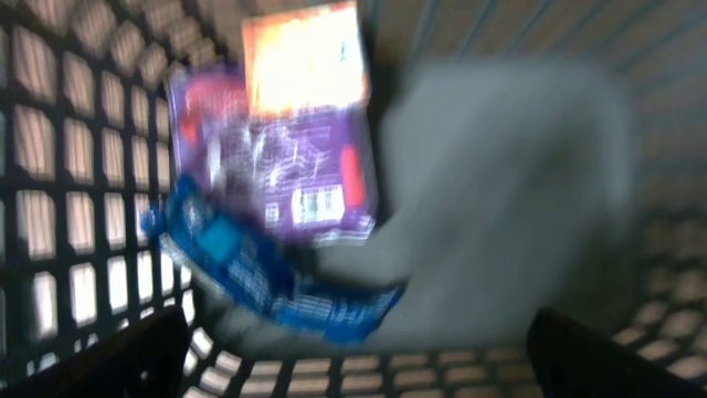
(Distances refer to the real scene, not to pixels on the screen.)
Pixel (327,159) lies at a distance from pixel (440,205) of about 0.11 metres.
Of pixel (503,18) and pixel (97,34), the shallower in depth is pixel (97,34).
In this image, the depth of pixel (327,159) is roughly 0.24 metres.
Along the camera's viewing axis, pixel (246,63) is 0.23 metres out.
